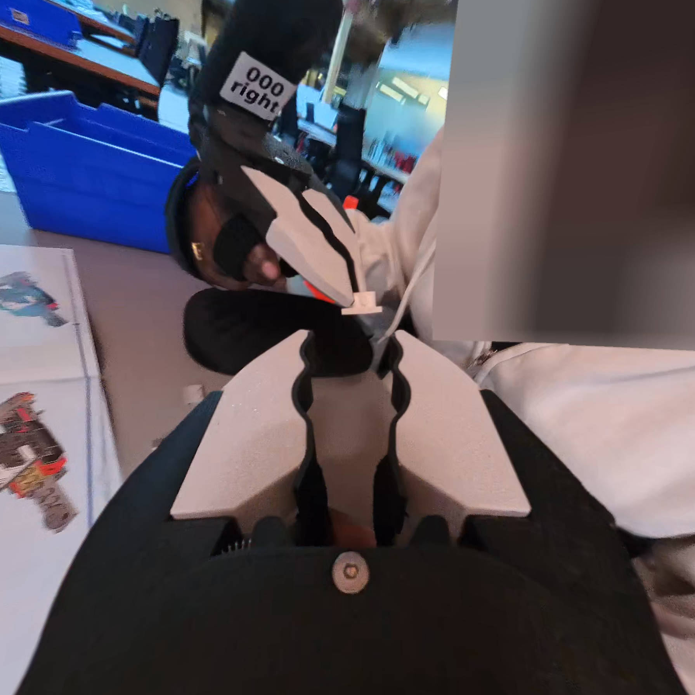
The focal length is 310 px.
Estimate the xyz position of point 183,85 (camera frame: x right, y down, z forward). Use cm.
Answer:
(-197.7, -316.4, 394.8)

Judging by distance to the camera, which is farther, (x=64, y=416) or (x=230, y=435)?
(x=64, y=416)

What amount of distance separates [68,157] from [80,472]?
0.958ft

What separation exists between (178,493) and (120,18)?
5393mm

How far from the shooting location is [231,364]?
0.255 metres

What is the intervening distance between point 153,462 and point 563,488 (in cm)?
9.0

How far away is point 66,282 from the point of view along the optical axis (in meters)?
0.283

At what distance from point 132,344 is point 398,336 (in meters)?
0.229

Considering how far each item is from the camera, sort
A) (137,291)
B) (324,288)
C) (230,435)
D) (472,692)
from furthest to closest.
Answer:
1. (137,291)
2. (324,288)
3. (230,435)
4. (472,692)

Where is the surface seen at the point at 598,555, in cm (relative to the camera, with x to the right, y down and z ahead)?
(4.4, 3.7, 5.3)

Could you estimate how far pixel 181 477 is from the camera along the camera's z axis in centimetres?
6.8

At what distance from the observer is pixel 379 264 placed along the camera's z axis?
366 millimetres

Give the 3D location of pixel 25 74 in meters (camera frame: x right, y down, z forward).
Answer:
(-1.181, -0.997, 1.209)

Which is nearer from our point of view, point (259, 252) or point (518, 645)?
point (518, 645)

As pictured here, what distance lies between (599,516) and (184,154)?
1.998 feet

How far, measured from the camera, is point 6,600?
0.121 metres

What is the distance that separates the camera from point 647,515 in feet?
0.549

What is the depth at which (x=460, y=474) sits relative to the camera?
2.64 inches

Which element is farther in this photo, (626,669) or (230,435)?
(230,435)

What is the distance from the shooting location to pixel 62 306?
257 mm

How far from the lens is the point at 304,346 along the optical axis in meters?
0.115

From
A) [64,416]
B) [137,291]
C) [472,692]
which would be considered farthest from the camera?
[137,291]
